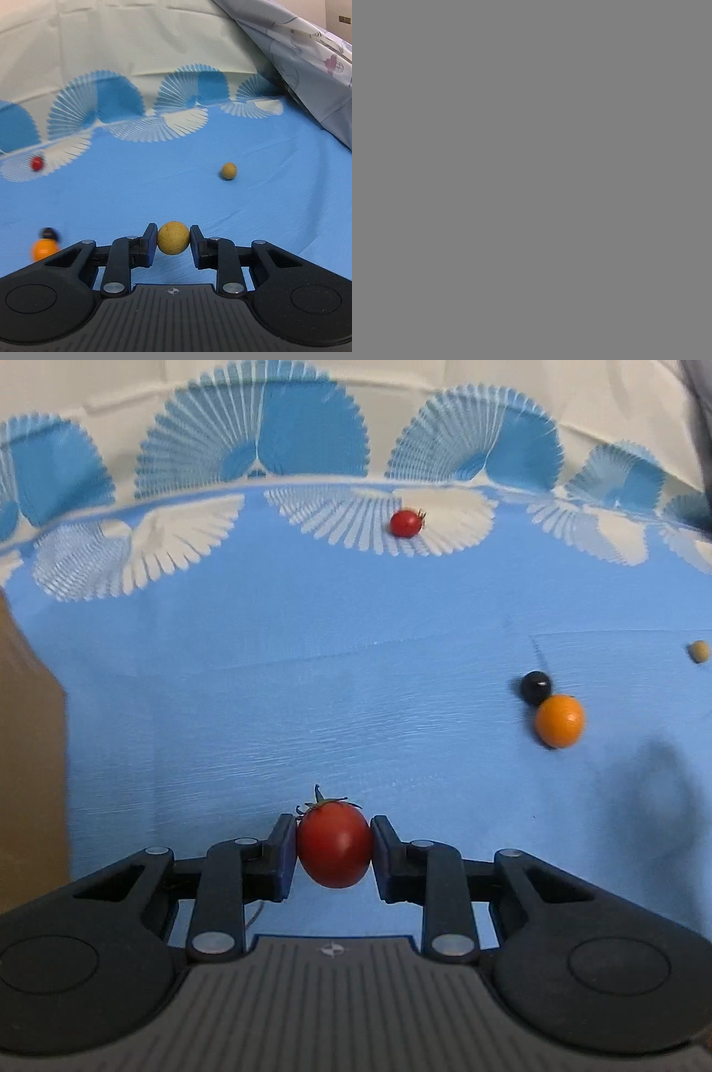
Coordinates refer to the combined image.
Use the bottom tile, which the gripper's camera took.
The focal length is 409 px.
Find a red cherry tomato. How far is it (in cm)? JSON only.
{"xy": [334, 845], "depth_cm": 12.8}
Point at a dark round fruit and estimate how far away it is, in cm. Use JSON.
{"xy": [535, 688], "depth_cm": 28.3}
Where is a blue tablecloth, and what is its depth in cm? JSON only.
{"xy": [293, 689], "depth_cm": 28.6}
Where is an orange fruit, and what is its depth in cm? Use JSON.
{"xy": [560, 720], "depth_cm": 25.6}
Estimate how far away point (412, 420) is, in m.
0.38
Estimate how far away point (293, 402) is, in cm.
34.1
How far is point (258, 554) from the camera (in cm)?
35.7
